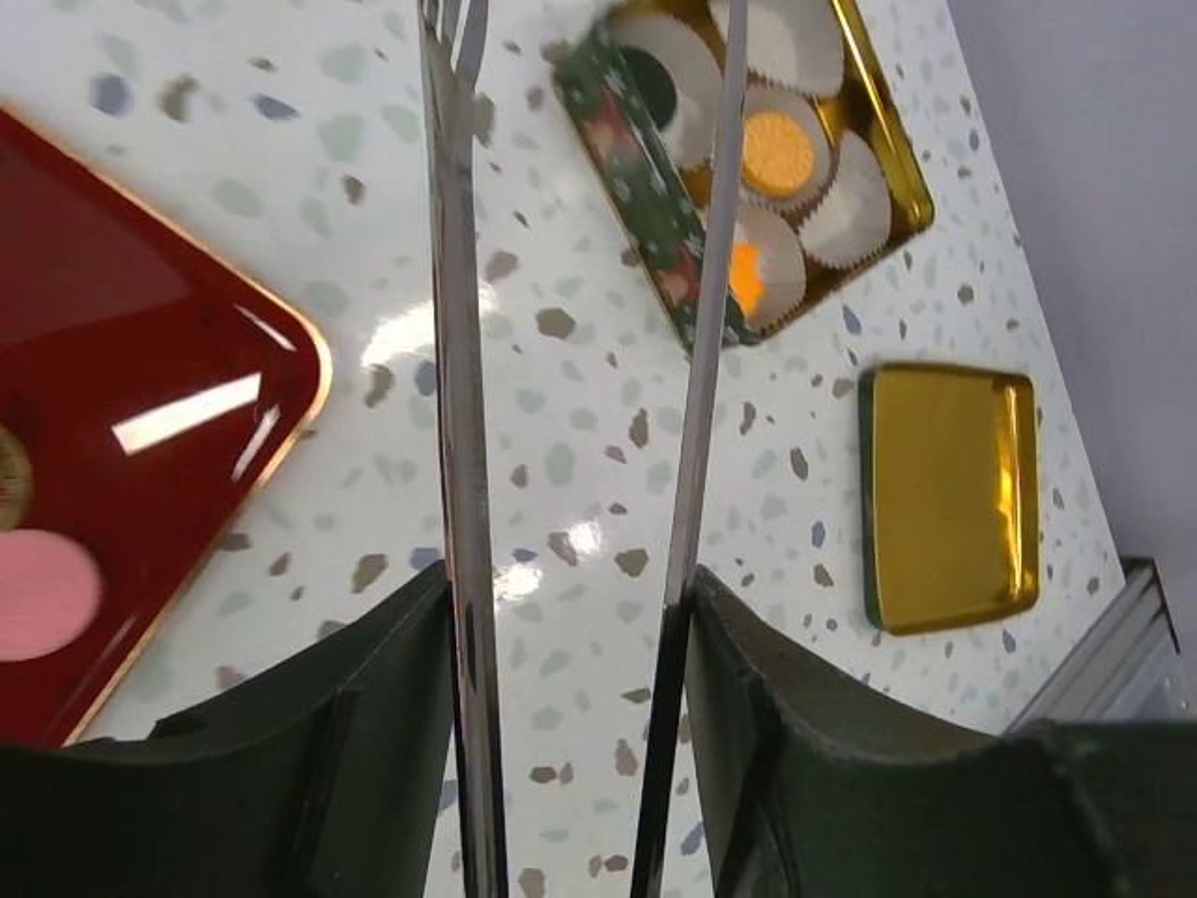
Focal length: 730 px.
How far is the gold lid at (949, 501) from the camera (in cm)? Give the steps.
Physical span ≈ 18.1 cm
Endpoints: (946, 366), (952, 628)
Apparent span = √((952 − 946)² + (628 − 366)²) = 262 px
Depth = focal length × physical span ÷ apparent span = 730 × 18.1 ÷ 262 = 50.4 cm
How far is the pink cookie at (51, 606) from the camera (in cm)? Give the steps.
Physical span ≈ 4.1 cm
Endpoints: (51, 534), (51, 653)
Apparent span = 653 − 534 = 119 px
Depth = focal length × physical span ÷ apparent span = 730 × 4.1 ÷ 119 = 25.2 cm
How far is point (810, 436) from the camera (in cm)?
44.4
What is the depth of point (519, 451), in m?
0.35
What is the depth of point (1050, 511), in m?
0.57
